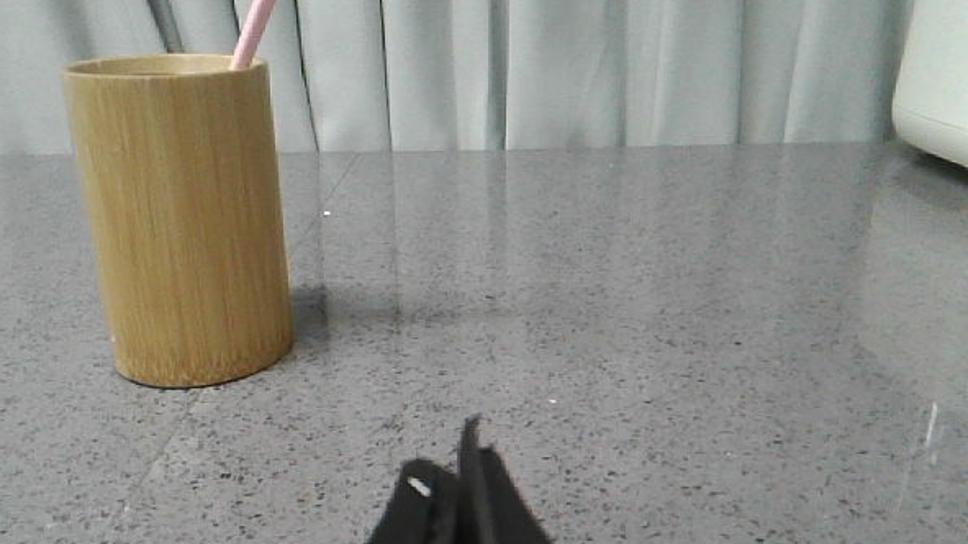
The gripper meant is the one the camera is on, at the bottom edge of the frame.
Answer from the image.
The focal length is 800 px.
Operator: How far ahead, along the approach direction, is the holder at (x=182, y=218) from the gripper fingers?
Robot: Measured along the approach axis, the fingertips are short of the holder at (x=182, y=218) by 21.0cm.
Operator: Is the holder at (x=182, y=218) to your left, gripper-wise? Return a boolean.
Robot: True
